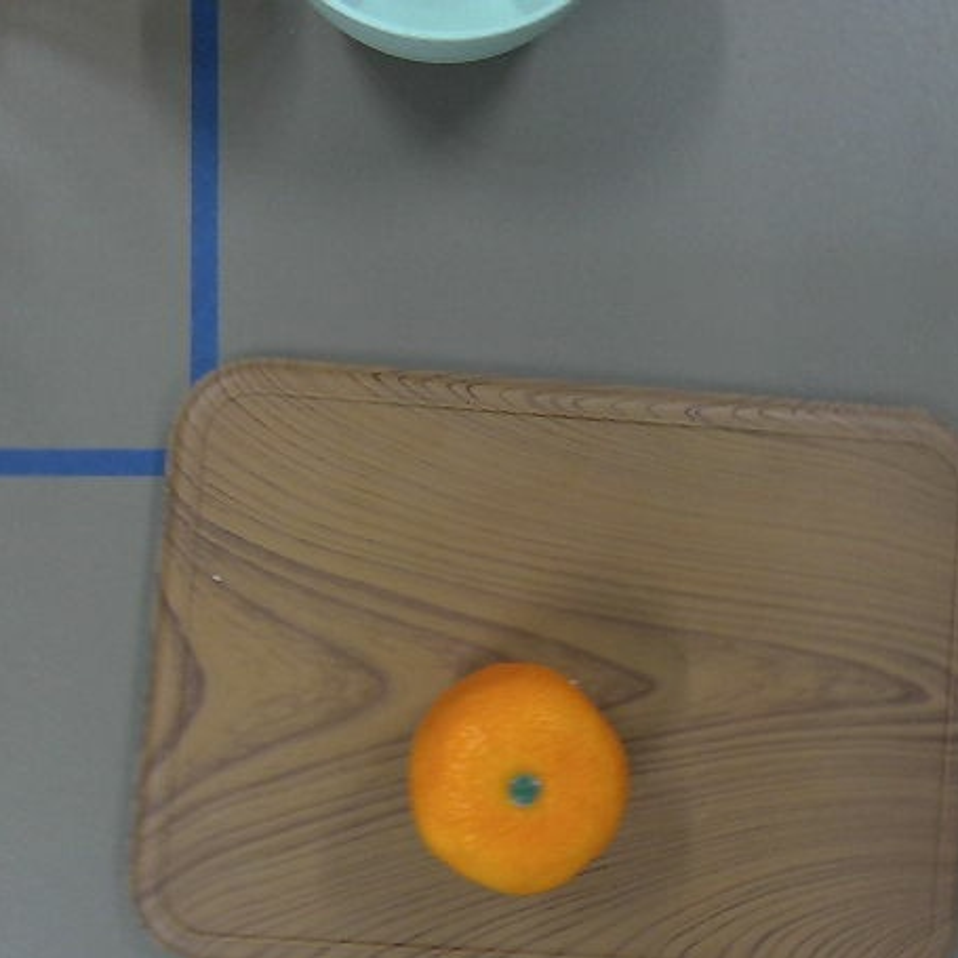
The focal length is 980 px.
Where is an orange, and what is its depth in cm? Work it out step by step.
Location: (519, 767)
Edges: (436, 700), (594, 858)
Size in the image = √((594 - 436)² + (858 - 700)²) = 223 px
Actual size ≈ 7.1 cm
Depth = focal length × actual size / size in the image = 980 × 7.1 / 223 = 31.2 cm
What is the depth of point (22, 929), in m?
0.352
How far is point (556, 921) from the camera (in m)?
0.357
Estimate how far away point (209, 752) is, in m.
0.352
